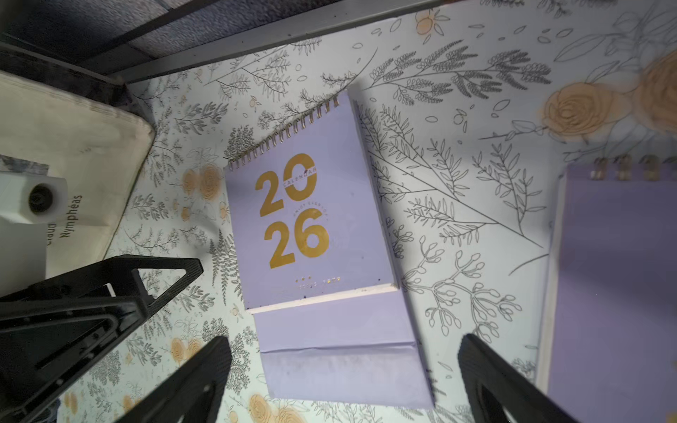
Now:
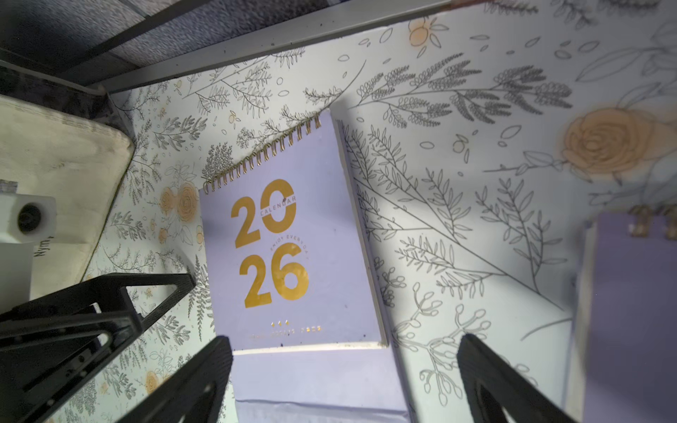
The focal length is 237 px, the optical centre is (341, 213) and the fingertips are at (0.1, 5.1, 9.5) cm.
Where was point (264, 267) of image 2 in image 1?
[287, 231]
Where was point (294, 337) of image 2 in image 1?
[316, 289]
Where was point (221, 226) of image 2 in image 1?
[246, 198]
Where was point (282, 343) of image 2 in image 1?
[305, 295]
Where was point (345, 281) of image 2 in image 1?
[361, 237]
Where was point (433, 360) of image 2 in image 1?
[437, 299]
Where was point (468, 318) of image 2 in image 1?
[466, 261]
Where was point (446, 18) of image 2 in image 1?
[448, 10]
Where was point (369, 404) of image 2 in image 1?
[383, 340]
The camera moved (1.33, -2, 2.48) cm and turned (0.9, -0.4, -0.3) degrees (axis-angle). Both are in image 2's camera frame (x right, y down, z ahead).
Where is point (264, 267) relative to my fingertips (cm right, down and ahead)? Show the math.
Match in image 1: (287, 231)
Lens distortion: small, but non-square pixels can throw off triangulation
Depth: about 17.8 cm
Right of the camera: about -5.8 cm
Down from the camera: about 3.8 cm
From the fingertips = (right, down, depth) - fingertips = (-5.8, 3.8, 17.8) - (0.1, 5.1, 9.5) = (-5.9, -1.3, 8.3) cm
Is that point where the fingertips would close? no
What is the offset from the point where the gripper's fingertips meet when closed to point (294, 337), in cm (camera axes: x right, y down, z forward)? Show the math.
Match in image 1: (316, 289)
Lens distortion: small
Without the rotation = (316, 289) rotated by (-0.9, 0.4, 0.3) degrees = (317, 293)
Shift in y = 293 - 337 = -44 px
Pixels from centre = 293 - 213 = 80 px
Depth = (focal length * move down - pixels from centre * move ahead) / shift = (237 * (-2) - 80 * 2.48) / (-44) = (-474 - 198.4) / (-44) = -672.4 / (-44) = 15.3 cm
Right of the camera: about -3.1 cm
Down from the camera: about 7.5 cm
From the fingertips = (right, down, depth) - fingertips = (-3.1, 7.5, 15.3) - (0.1, 5.1, 9.5) = (-3.2, 2.4, 5.8) cm
Is that point where the fingertips would close? no
